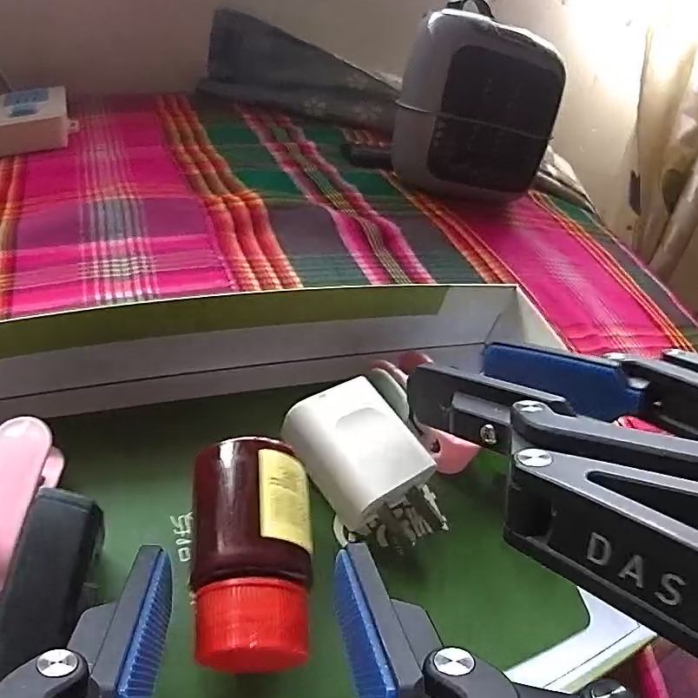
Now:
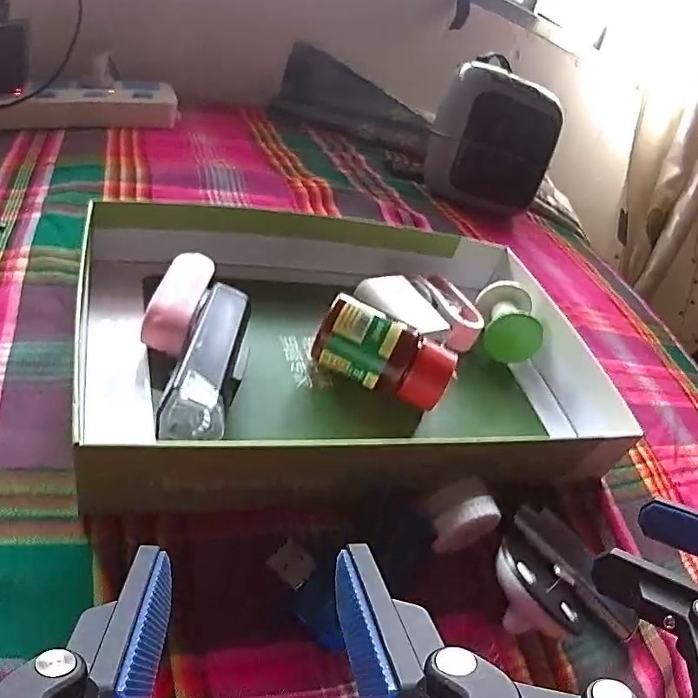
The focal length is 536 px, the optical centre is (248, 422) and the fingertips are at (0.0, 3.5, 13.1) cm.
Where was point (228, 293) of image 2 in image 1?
[62, 501]
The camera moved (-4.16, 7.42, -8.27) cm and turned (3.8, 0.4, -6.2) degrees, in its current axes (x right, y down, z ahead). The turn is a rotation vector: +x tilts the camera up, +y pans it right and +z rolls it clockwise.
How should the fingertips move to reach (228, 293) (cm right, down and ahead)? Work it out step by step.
Same point in image 1: (62, 501)
Lens distortion: small
Corrected for the turn = (62, 501) rotated by (-3.8, -0.4, 6.2) degrees = (46, 517)
Parallax in y = 517 − 293 = 224 px
Pixels from centre = 517 − 422 = 95 px
Depth = (focal length × move down − pixels from centre × move ahead) ÷ parallax = (536 × 7.42 − 95 × (-8.27)) ÷ 224 = (3977.12 − (-785.65)) ÷ 224 = 4762.77 ÷ 224 = 21.3 cm
Right of the camera = (x − centre x) × depth ÷ focal length = (228 − 248) × 21.3 ÷ 536 = -0.8 cm
Down from the camera = (y − centre y) × depth ÷ focal length = (293 − 422) × 21.3 ÷ 536 = -5.1 cm
Offset = (right, down, depth) − fingertips = (-0.8, -5.1, 21.3) − (0.0, 3.5, 13.1) = (-0.8, -8.6, 8.2) cm
Would closing now pinch that exact spot? no
